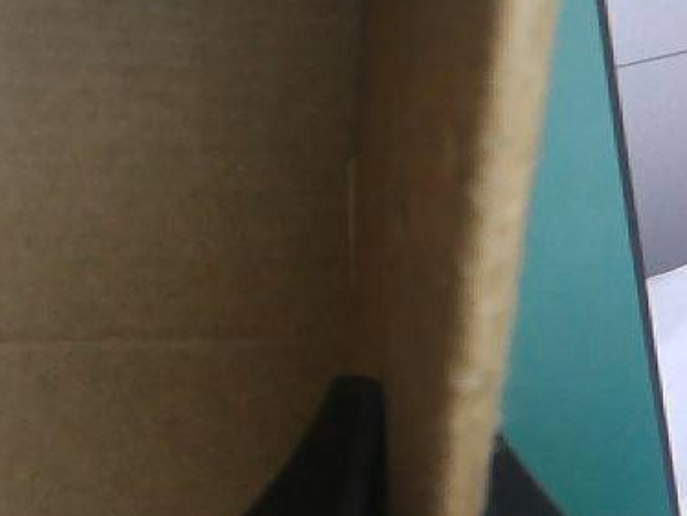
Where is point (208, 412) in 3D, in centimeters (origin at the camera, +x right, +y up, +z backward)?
(-2.3, -2.7, -16.2)

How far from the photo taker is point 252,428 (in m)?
0.164

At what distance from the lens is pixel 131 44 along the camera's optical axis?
14.9 centimetres

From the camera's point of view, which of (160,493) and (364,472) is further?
(160,493)

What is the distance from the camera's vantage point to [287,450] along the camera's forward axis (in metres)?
0.166

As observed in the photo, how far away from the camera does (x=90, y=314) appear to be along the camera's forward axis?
0.157 metres

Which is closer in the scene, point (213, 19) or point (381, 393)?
point (381, 393)

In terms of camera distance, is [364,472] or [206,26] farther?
[206,26]

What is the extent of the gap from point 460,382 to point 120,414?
0.328ft

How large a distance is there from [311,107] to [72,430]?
2.69 inches

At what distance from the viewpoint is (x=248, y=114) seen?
0.153m

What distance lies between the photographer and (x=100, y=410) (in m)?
0.160

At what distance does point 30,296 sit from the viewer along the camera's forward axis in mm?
155

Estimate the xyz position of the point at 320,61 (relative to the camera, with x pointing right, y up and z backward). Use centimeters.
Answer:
(-0.4, 3.3, -15.2)

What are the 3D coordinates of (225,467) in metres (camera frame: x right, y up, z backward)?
(-0.021, -0.037, -0.165)

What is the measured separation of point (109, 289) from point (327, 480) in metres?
0.076

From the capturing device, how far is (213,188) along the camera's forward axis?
15.4cm

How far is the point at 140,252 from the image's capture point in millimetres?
155

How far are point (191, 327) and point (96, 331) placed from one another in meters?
0.016

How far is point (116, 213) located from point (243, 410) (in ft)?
0.134
